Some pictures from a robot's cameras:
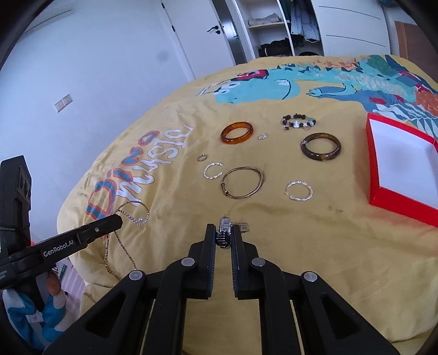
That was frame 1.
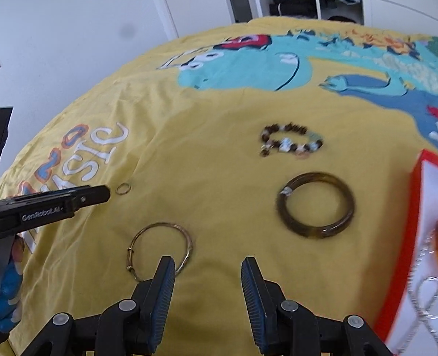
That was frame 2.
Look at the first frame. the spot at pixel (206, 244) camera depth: 4 in
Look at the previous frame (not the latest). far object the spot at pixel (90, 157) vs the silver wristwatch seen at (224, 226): The spot at pixel (90, 157)
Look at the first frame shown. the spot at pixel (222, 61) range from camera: 62 in
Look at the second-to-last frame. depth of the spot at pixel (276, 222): 8 in
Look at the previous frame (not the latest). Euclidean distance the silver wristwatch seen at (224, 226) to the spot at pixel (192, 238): 4 in
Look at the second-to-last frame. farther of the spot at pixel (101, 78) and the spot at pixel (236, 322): The spot at pixel (101, 78)
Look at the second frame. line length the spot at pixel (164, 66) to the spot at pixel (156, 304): 28 in
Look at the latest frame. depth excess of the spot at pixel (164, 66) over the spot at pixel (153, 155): 13 in
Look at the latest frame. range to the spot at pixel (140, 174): 12 in
